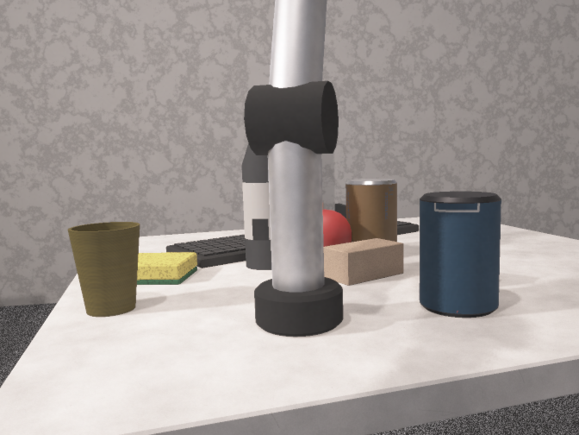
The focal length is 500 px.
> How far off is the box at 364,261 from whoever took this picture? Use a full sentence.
Looking through the camera, the box at 364,261 is about 58.2 centimetres away.
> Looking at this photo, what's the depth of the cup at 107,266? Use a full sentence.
In this image, the depth of the cup at 107,266 is roughly 48.4 centimetres.
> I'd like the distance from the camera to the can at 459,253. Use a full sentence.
The camera depth at the can at 459,253 is 44.1 centimetres.
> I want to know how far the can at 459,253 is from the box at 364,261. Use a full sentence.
The can at 459,253 and the box at 364,261 are 15.6 centimetres apart.
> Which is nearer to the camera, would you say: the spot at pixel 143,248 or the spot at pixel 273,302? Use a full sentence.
Comparing how far the spot at pixel 143,248 and the spot at pixel 273,302 are from the camera, the nearer is the spot at pixel 273,302.
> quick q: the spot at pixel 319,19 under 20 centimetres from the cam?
no
